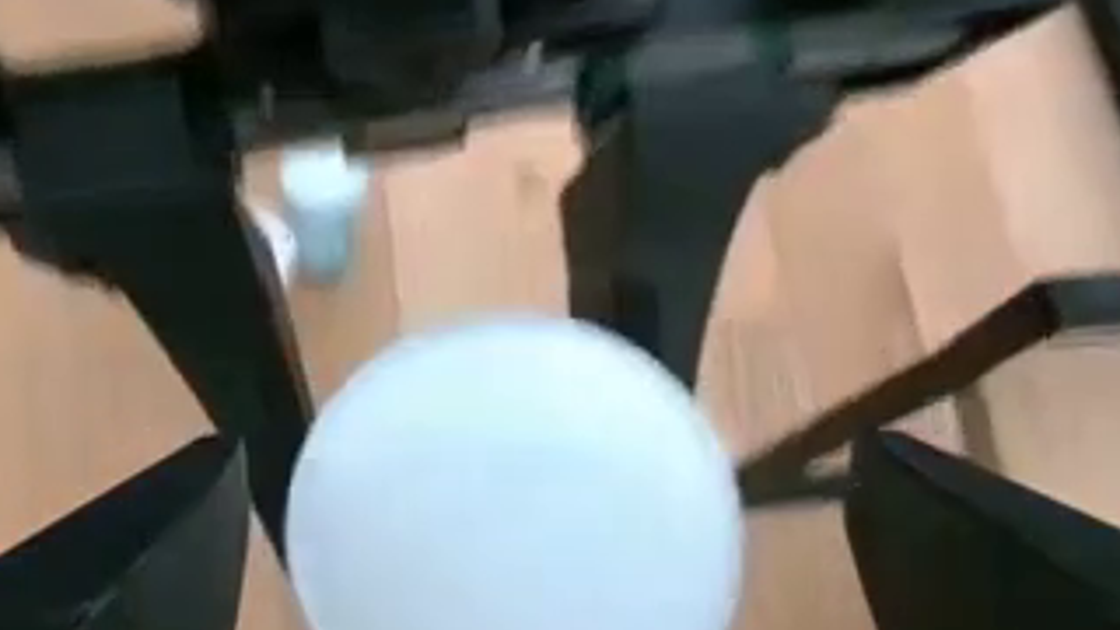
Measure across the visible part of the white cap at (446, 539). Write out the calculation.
Real size ≈ 4.8 cm
Edges: (288, 539), (740, 539)
Size in pixels = 740 - 288 = 452 px
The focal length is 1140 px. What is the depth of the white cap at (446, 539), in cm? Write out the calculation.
Distance from the camera = focal length × real size / size in pixels = 1140 × 4.8 / 452 = 12.1 cm
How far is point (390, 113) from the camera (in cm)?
16.3
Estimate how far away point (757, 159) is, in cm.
15.2
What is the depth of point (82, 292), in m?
0.38
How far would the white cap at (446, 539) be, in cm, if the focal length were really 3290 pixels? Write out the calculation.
Distance from the camera = focal length × real size / size in pixels = 3290 × 4.8 / 452 = 34.9 cm
